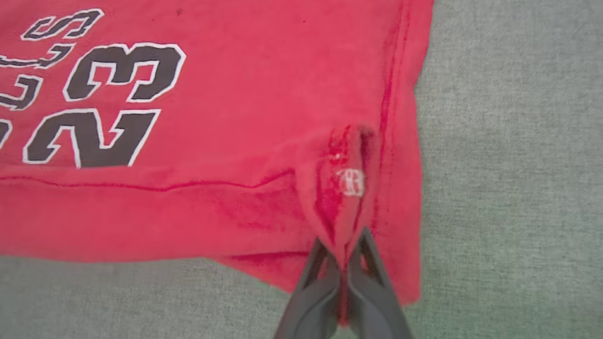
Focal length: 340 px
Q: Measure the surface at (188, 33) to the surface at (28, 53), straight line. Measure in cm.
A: approximately 12.7 centimeters
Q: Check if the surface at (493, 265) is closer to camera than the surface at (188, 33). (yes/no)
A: yes
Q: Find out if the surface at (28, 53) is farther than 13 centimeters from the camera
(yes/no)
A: yes
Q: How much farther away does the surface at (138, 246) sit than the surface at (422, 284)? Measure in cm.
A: approximately 3.4 centimeters
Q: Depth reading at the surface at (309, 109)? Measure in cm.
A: approximately 16.0 centimeters
